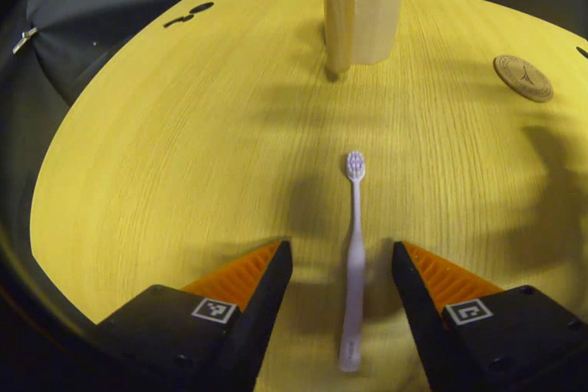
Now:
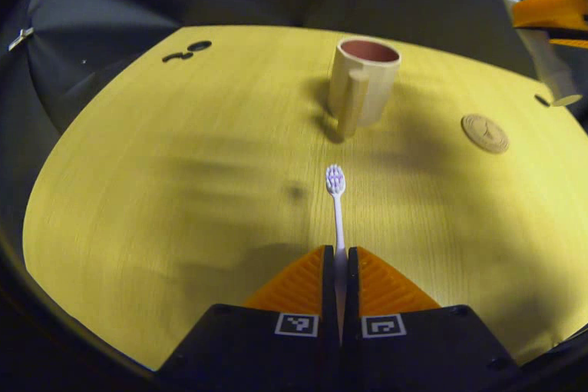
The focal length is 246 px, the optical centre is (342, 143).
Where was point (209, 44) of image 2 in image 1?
[211, 4]
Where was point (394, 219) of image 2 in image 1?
[398, 175]
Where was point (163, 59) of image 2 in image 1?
[165, 25]
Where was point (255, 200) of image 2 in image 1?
[226, 151]
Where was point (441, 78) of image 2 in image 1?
[467, 20]
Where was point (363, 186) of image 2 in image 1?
[360, 131]
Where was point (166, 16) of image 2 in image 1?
out of view
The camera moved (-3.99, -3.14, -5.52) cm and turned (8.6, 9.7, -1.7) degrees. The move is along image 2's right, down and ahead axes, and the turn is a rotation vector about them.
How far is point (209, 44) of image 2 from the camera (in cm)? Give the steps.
In image 1: (211, 4)
Lens distortion: too large to triangulate
Depth by eye ≈ 42.8 cm
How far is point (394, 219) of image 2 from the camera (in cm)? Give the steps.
In image 1: (398, 175)
Lens distortion: too large to triangulate
Depth by eye ≈ 22.3 cm
